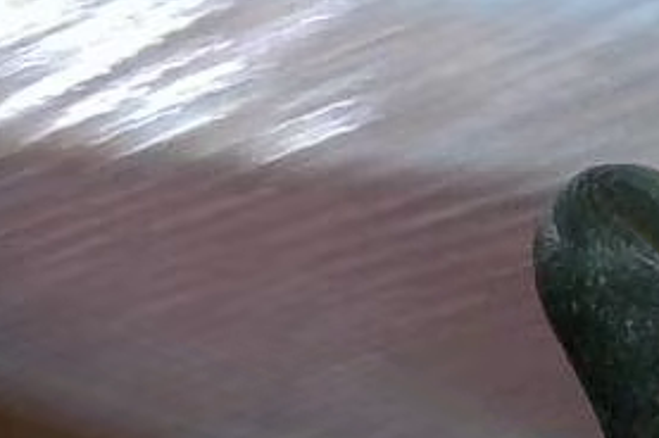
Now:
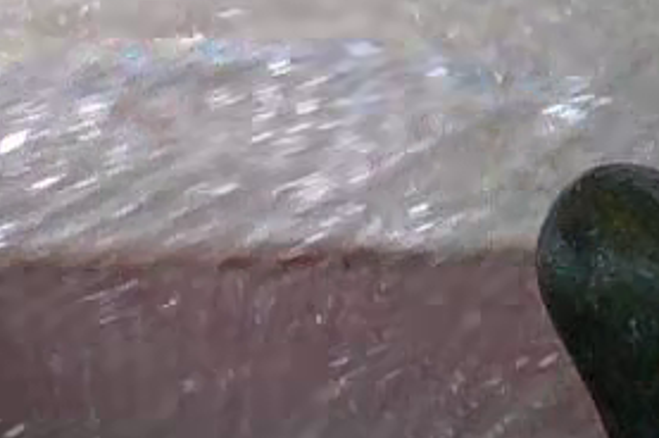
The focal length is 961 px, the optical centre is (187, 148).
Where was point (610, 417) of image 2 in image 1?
on the gripper
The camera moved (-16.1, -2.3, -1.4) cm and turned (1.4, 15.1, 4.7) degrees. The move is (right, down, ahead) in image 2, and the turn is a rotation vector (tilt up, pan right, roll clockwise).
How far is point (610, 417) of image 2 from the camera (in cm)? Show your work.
In image 1: it moves with the camera, so can't triangulate
Depth ≈ 9.0 cm
